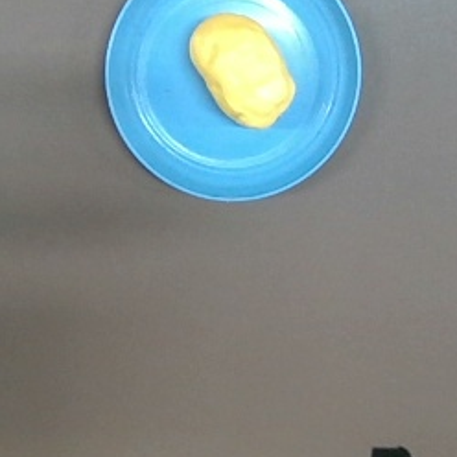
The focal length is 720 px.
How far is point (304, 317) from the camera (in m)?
0.623
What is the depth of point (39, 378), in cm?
64.8
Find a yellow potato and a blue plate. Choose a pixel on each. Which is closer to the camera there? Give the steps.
Yellow potato: at (238, 61), depth ≈ 51.6 cm
Blue plate: at (174, 126), depth ≈ 57.4 cm
Depths: 51.6 < 57.4
Closer: yellow potato
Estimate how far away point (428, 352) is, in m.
0.627
